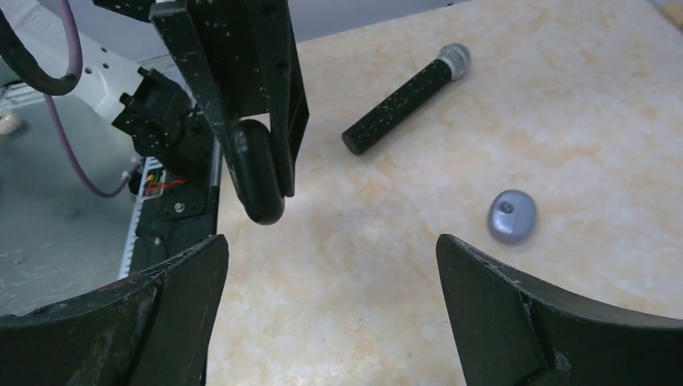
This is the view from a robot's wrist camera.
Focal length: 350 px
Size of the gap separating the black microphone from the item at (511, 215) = 16.6 centimeters
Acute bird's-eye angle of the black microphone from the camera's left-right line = 38°
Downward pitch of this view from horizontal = 57°
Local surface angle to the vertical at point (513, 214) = 84°
